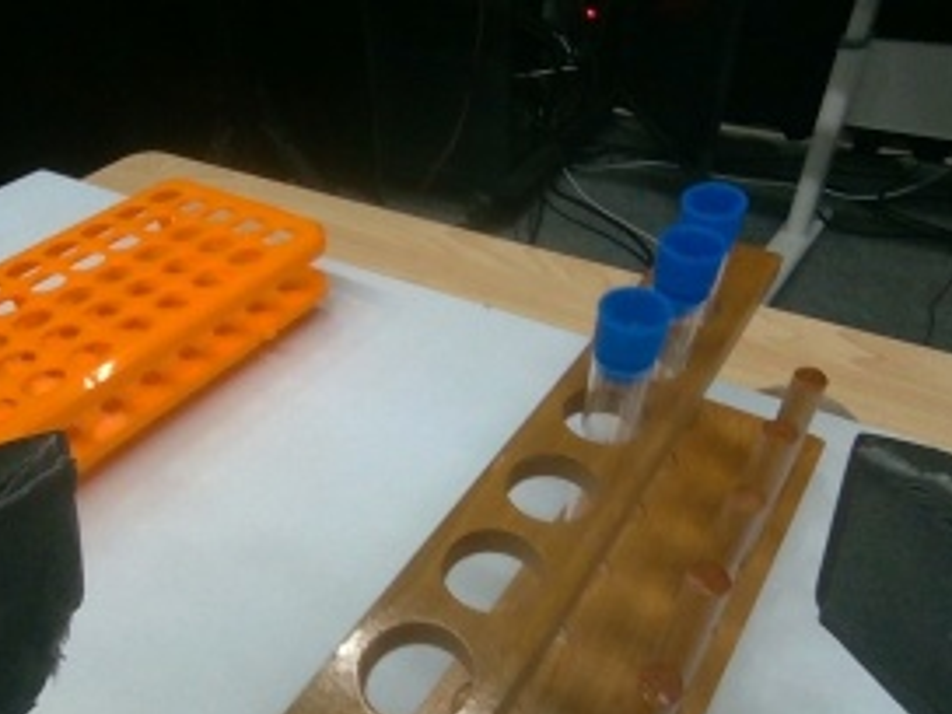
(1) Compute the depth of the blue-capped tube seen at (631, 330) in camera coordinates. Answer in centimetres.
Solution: Roughly 16.5 centimetres.
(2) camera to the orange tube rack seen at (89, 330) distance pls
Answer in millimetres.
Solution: Close to 327 millimetres.
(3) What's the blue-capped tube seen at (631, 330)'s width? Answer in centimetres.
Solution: My estimate is 1.3 centimetres.
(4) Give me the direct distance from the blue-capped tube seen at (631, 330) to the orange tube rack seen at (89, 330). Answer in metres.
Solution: The distance is about 0.241 metres.
